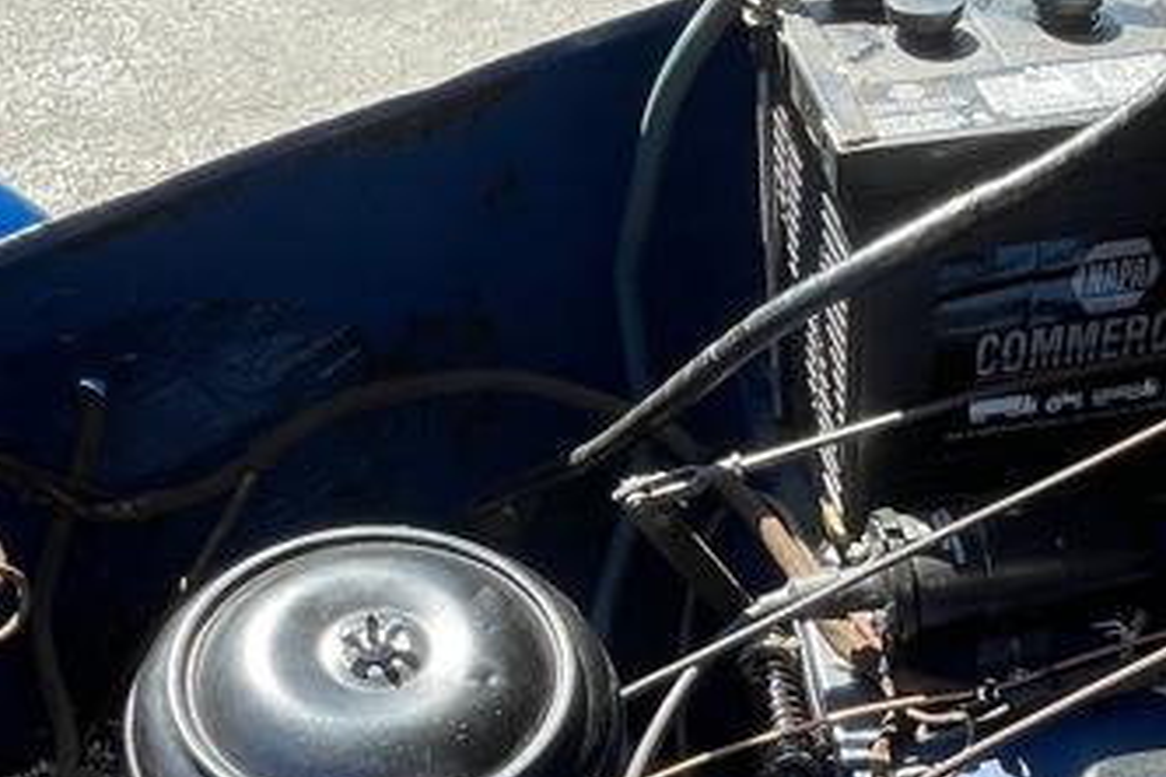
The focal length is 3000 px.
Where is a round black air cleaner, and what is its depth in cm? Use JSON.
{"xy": [376, 733], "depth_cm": 127.2}
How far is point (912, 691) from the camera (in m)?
1.53
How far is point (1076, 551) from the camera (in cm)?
152.0
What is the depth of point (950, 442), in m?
1.54
